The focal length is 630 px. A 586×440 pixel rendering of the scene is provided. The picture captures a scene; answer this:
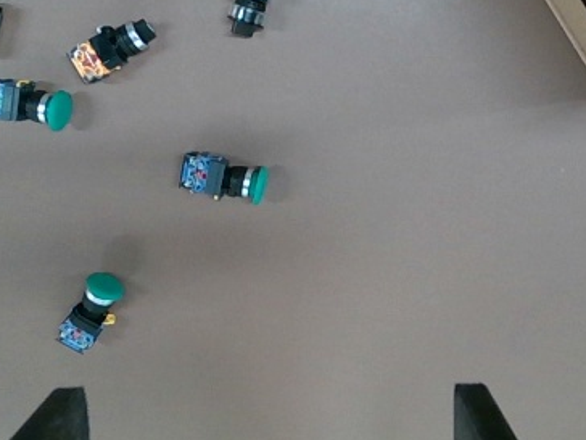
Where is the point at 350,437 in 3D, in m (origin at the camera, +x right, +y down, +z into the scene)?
(0.062, 0.233, 0.689)

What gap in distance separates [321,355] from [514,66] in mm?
348

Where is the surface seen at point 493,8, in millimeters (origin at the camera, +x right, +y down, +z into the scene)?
(186, -196, 557)

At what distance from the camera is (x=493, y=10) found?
558mm

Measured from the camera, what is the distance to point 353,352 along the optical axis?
661mm

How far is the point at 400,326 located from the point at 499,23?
1.037ft

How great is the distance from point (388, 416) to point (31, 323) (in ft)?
1.275

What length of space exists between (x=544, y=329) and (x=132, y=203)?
439 millimetres

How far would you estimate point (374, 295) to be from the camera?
2.106ft

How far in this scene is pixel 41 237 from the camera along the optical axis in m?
0.638

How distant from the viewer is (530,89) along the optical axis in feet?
1.893

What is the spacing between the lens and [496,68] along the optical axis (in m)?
0.573

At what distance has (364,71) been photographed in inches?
22.78

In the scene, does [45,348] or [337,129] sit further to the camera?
[45,348]

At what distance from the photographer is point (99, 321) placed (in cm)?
63.7

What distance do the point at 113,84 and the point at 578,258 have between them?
1.608 ft

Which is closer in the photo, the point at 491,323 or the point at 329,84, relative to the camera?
the point at 329,84

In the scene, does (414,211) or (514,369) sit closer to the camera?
(414,211)

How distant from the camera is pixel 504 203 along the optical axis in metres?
0.609

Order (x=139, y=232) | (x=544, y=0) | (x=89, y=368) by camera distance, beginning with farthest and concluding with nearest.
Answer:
(x=89, y=368)
(x=139, y=232)
(x=544, y=0)

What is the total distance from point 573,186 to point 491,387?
229 mm

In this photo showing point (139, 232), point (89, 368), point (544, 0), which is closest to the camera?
point (544, 0)

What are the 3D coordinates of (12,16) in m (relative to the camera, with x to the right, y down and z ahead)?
(-0.264, -0.191, 0.576)
